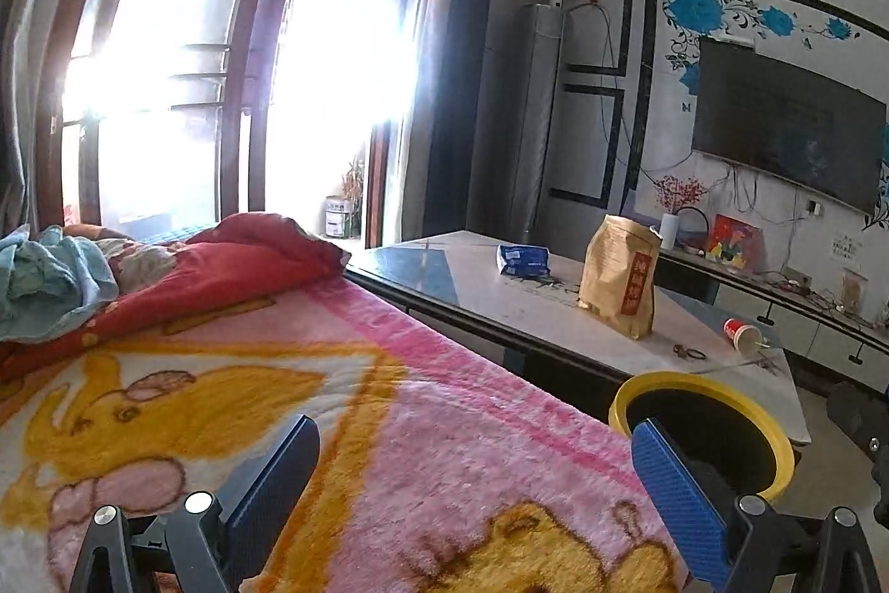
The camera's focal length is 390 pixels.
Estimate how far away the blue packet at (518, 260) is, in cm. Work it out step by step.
True size ~ 15.5 cm
Endpoints: (497, 260), (547, 262)
Size in the image = sqrt((547 - 497)**2 + (262 - 260)**2) = 50 px
Depth = focal length * true size / size in the image = 390 * 15.5 / 50 = 120.9 cm
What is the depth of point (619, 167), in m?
2.232
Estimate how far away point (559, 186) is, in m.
2.484
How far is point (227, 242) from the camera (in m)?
0.549
